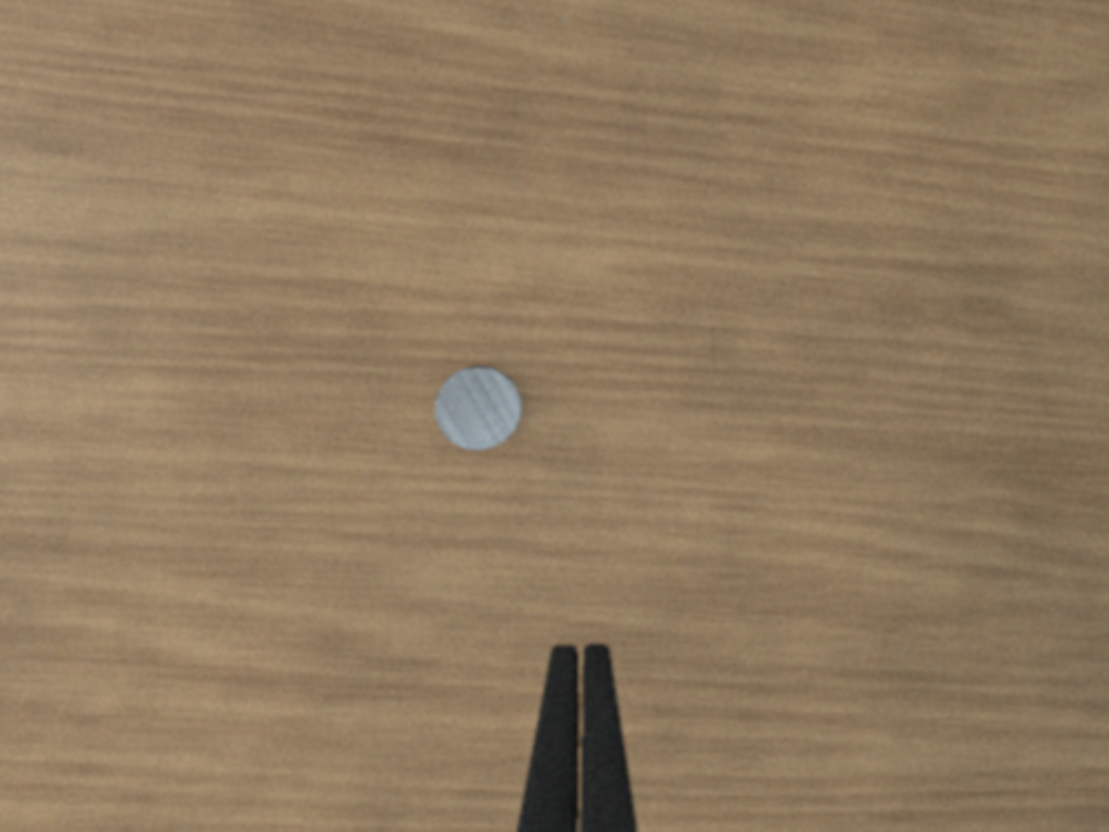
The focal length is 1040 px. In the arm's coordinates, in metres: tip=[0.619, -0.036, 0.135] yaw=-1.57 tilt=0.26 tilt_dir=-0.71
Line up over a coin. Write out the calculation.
Coin: pixel (477, 407)
Going straight down, the gripper lands at: (507, 445)
Gap right in the image ≈ -0.008 m
Gap up in the image ≈ 0.011 m
Image right, in the arm's axes = (cos(yaw), sin(yaw)) = (cos(-1.57), sin(-1.57)) = (0.001, -1.000)
Image up, in the arm's axes = (-sin(yaw), cos(yaw)) = (1.000, 0.001)
Move = gap right × image right + gap up × image up = -0.008 × (0.001, -1.000) + 0.011 × (1.000, 0.001) = (0.011, 0.008) m
New position = tip + move = (0.619, -0.036) + (0.011, 0.008) = (0.630, -0.028) m
Length of the move = √(0.011² + 0.008²) = 0.014 m
Lined up to begin with (within 0.02 m)? 0.014 < 0.02, so yes
